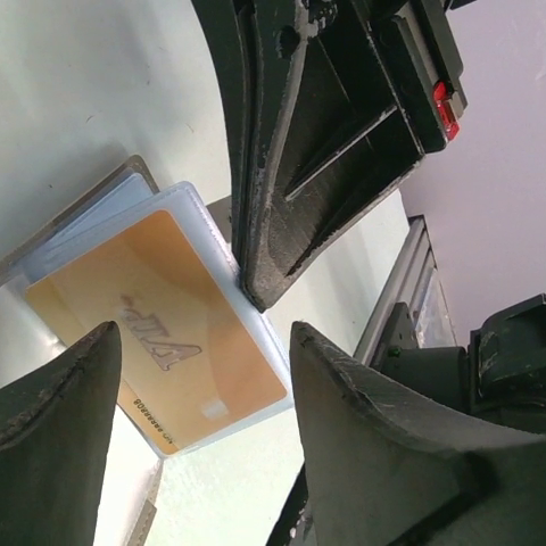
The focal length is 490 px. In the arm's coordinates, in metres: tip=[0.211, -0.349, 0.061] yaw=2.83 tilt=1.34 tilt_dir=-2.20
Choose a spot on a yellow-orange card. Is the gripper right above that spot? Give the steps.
Yellow-orange card: pixel (146, 284)
Going straight down, the gripper lands at: (153, 340)
Error right in the picture ≈ -0.009 m
Error up in the picture ≈ 0.016 m
Picture right, in the arm's axes = (cos(yaw), sin(yaw)) = (cos(2.83), sin(2.83)) = (-0.952, 0.307)
Picture up, in the arm's axes = (-sin(yaw), cos(yaw)) = (-0.307, -0.952)
Move = error right × picture right + error up × picture up = -0.009 × (-0.952, 0.307) + 0.016 × (-0.307, -0.952) = (0.004, -0.018) m
Goal = tip + move = (0.211, -0.349) + (0.004, -0.018) = (0.215, -0.367) m
Length of the move = √(0.004² + (-0.018)²) = 0.018 m
Lined up (within 0.02 m)? 0.018 < 0.02, so yes
